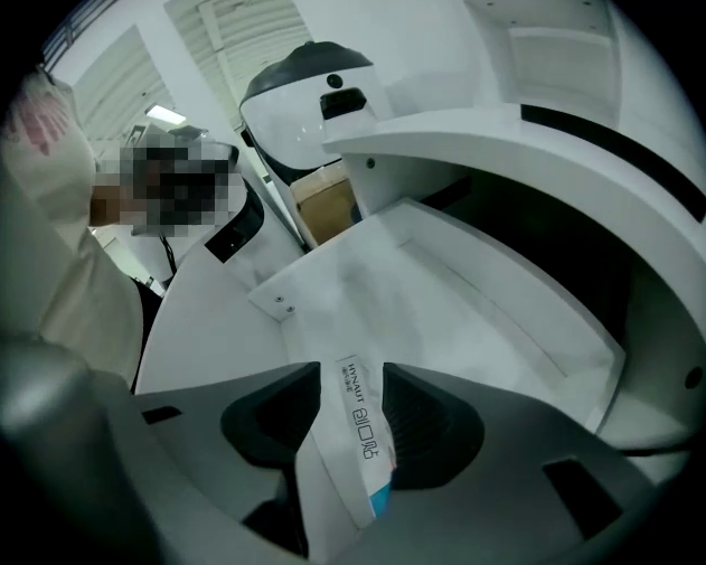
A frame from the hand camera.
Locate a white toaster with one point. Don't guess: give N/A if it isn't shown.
N/A
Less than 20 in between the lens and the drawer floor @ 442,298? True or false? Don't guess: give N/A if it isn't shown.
true
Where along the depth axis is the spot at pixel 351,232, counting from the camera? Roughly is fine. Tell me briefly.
10 in, roughly.
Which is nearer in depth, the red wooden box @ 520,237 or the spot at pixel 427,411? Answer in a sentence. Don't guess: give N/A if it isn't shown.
N/A
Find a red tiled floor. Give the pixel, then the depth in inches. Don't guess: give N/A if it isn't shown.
N/A
